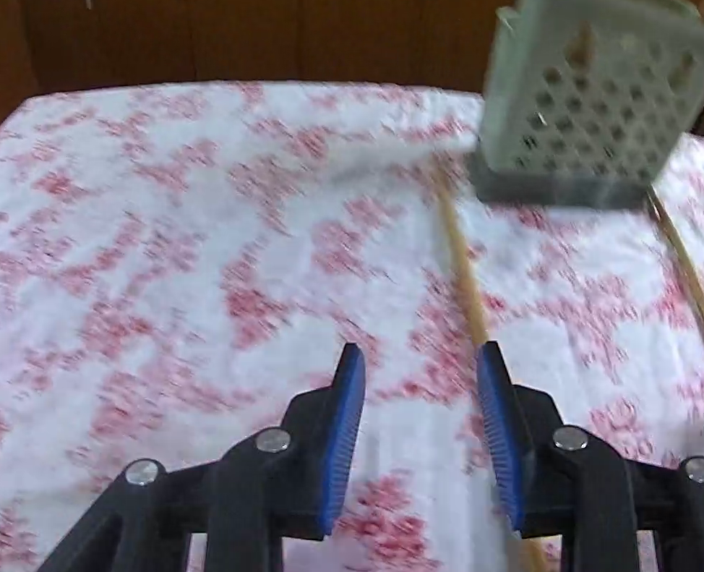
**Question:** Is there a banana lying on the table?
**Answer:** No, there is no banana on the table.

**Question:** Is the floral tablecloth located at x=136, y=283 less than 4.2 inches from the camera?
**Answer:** No

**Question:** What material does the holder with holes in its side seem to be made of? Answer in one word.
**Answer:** Plastic

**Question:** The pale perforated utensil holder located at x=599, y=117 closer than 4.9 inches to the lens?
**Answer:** No

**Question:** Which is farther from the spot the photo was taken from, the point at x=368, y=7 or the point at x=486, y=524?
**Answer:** point at x=368, y=7

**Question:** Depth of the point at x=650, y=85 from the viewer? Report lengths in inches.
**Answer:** 7.0

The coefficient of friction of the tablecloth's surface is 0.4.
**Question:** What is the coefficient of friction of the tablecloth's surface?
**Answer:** The coefficient of friction of the tablecloth's surface is 0.4.

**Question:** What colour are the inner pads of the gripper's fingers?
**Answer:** The inner pads of the gripper's fingers are blue.

